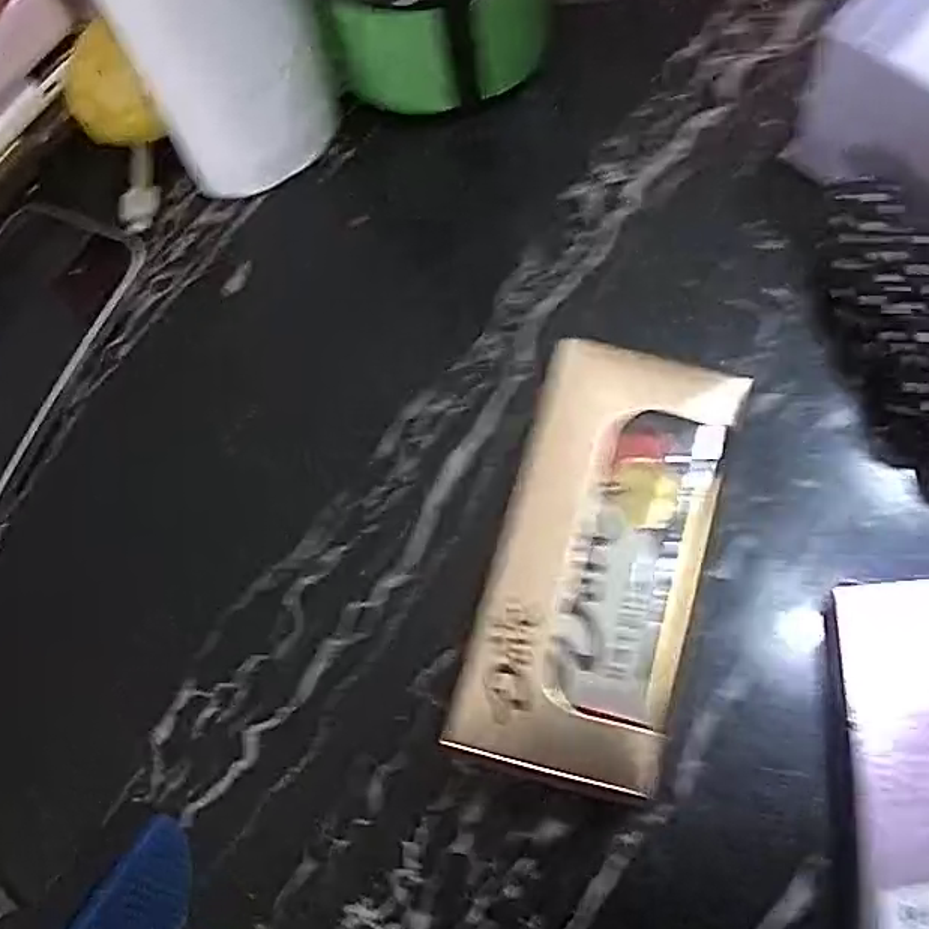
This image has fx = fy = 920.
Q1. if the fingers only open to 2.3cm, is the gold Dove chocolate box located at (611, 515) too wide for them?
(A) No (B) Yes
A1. B

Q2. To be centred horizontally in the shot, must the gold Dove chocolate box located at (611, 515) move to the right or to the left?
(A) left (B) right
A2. A

